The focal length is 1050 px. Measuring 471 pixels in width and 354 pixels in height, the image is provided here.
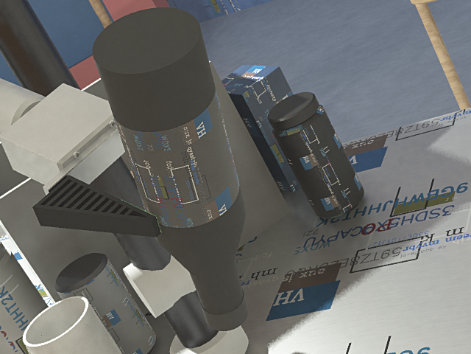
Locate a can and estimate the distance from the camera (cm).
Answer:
[108, 302], 114.2 cm

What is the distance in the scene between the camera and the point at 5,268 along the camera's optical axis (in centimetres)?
123.7

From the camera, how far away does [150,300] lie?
1.034m

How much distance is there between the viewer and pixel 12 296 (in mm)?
1241

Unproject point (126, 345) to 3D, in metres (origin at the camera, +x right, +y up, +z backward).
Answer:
(-0.120, -0.185, -1.161)

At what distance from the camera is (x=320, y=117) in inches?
47.12

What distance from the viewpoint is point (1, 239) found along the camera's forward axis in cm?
169.9

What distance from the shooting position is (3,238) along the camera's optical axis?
5.574 feet

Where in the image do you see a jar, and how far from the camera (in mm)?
(316, 155), 1202 mm

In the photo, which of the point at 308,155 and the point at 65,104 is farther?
the point at 308,155

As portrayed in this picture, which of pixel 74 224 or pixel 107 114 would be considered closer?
pixel 74 224

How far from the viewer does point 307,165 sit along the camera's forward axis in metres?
1.210

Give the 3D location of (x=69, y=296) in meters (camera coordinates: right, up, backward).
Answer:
(-0.179, -0.129, -1.135)

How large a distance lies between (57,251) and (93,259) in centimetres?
6.6

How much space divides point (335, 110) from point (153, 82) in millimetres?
2910

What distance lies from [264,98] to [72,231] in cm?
29.4

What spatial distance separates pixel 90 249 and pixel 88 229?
1.897ft

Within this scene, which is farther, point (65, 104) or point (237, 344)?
point (237, 344)

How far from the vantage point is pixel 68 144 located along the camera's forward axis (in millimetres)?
677
